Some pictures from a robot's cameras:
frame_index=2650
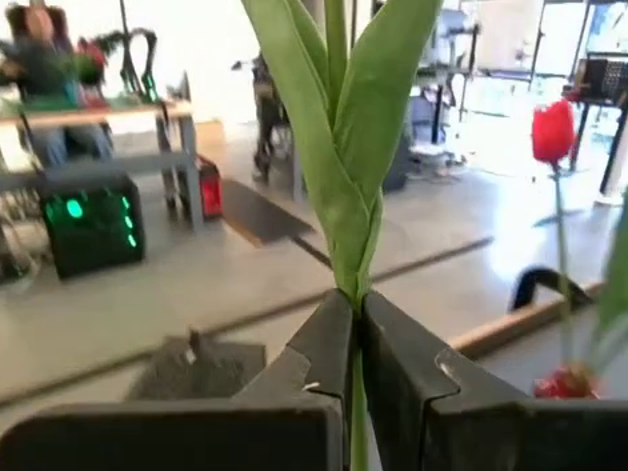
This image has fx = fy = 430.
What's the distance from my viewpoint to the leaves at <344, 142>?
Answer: 0.09 meters
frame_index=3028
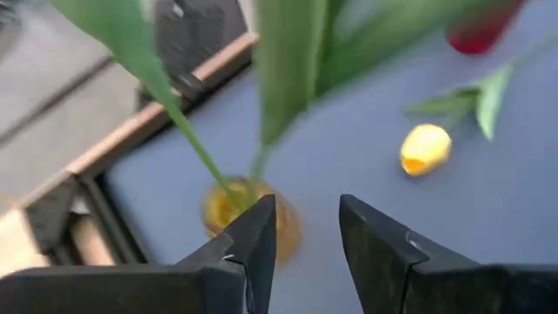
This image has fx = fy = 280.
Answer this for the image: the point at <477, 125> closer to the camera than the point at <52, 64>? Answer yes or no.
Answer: Yes
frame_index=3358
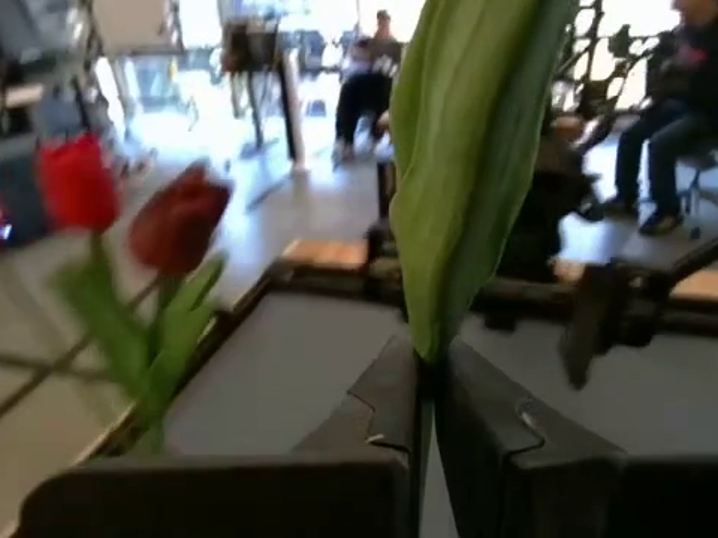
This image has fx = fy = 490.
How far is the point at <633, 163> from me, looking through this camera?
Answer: 2.66 meters
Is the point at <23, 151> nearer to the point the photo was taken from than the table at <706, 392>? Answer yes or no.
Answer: No
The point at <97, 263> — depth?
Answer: 0.25 meters
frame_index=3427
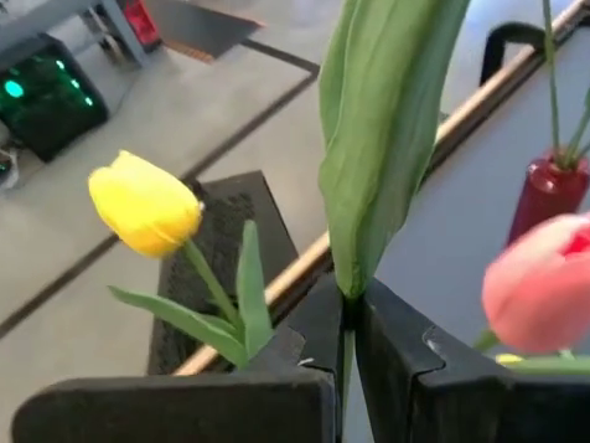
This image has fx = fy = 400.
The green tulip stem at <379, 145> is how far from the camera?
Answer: 0.08 meters
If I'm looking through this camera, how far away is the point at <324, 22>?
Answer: 2.43 meters
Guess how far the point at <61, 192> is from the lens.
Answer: 2.09 meters
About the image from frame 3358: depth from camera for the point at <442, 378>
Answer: 0.09 meters
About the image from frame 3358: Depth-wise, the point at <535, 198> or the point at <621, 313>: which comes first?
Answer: The point at <621, 313>
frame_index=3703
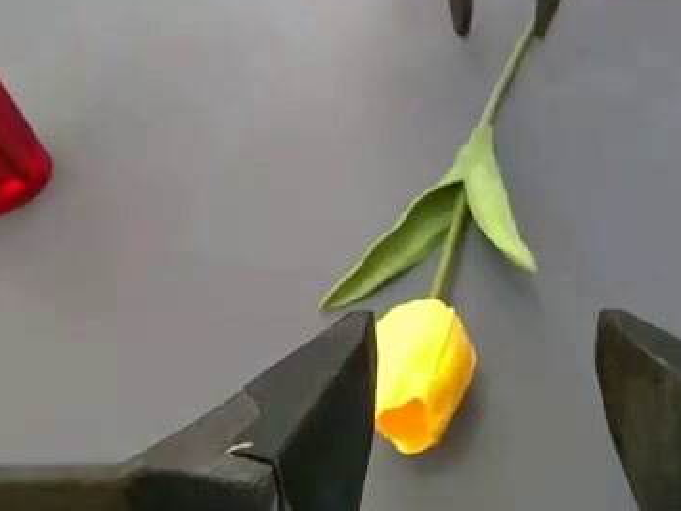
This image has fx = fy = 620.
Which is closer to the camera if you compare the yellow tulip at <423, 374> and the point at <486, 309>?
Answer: The yellow tulip at <423, 374>
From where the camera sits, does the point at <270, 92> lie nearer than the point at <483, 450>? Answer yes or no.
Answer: No
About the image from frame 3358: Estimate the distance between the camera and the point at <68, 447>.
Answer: 1.58 meters
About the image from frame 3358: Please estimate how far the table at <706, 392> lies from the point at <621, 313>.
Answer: 0.36 meters
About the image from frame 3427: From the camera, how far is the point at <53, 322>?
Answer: 1.62 meters
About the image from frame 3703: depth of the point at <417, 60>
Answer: 0.34 meters
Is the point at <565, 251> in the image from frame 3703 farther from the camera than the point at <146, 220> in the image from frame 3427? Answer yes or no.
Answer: Yes
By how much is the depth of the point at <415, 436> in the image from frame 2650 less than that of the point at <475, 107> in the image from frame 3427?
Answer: 0.49 meters
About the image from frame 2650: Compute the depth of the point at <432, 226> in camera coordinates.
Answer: 3.04 meters
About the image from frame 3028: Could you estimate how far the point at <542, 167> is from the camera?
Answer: 0.26 meters
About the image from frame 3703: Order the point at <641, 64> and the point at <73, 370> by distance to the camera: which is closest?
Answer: The point at <73, 370>
